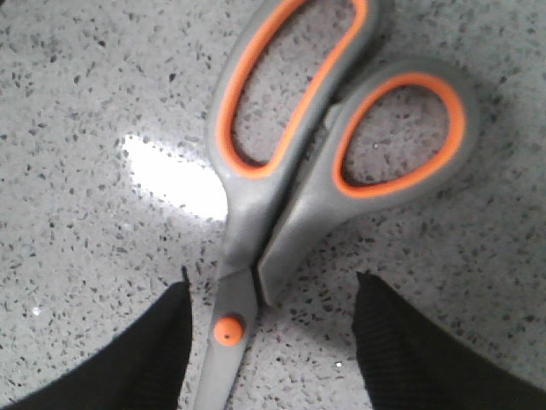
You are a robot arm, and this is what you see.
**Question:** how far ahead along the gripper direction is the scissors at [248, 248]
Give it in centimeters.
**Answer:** 2 cm.

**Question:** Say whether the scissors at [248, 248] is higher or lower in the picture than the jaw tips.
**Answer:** Higher.

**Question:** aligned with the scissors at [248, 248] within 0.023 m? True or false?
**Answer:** True.

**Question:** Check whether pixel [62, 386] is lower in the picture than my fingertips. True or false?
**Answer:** True.

